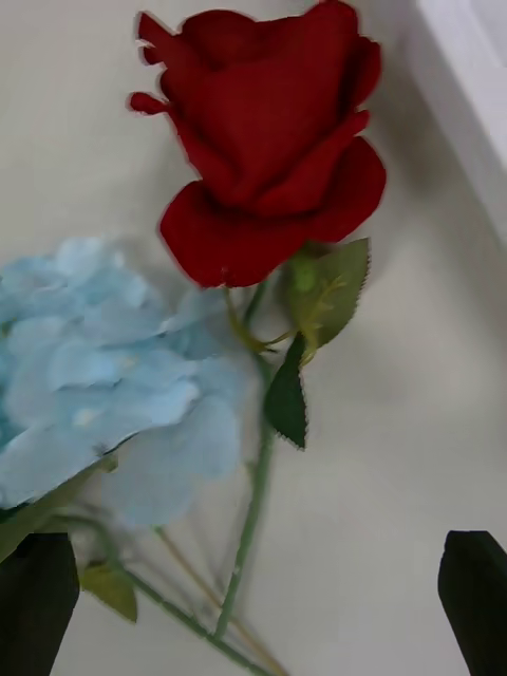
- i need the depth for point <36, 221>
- Around 212 millimetres.
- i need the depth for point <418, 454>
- Around 201 millimetres.
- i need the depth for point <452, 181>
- Around 168 millimetres.
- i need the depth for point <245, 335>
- Around 202 millimetres.
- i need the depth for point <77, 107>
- Around 193 millimetres.
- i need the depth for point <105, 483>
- Around 246 millimetres.
